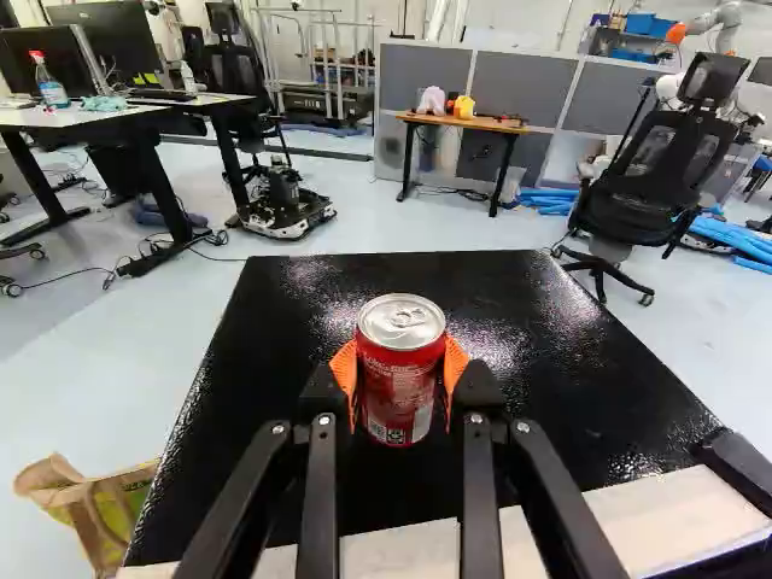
Q1. Jaw opening for the silver lid?
A1. 5.4 cm

Q2. From the camera, how far is the silver lid?
A2. 18.3 cm

